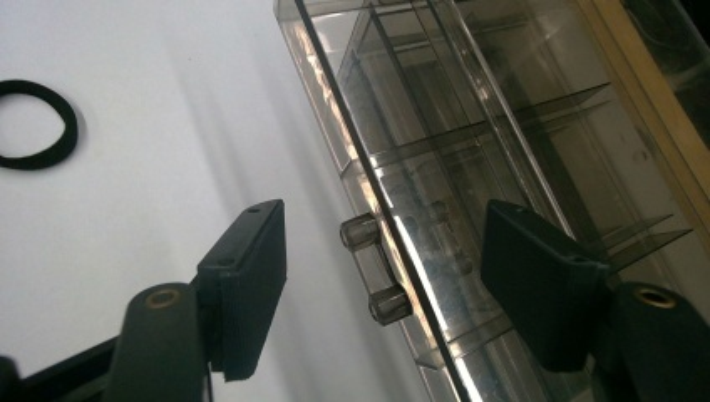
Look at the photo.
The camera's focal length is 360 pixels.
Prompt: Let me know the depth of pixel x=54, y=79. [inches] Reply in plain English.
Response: Seen from the camera, pixel x=54, y=79 lies at a depth of 7.5 inches.

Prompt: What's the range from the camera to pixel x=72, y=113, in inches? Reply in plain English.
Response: The z-distance from the camera to pixel x=72, y=113 is 7.3 inches.

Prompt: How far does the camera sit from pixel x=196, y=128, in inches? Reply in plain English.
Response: The range from the camera to pixel x=196, y=128 is 8.0 inches.

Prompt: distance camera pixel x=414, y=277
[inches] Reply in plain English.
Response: The distance from the camera to pixel x=414, y=277 is 4.3 inches.

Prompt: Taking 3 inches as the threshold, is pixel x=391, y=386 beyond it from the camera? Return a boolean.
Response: true

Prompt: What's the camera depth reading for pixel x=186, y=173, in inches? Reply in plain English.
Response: From the look of it, pixel x=186, y=173 is 7.7 inches from the camera.

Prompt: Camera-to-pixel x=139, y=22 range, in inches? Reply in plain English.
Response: The camera is separated from pixel x=139, y=22 by 8.3 inches.

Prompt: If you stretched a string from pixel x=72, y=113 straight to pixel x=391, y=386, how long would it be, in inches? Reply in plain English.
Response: In the real scene, pixel x=72, y=113 and pixel x=391, y=386 are separated by 8.6 inches, point to point.

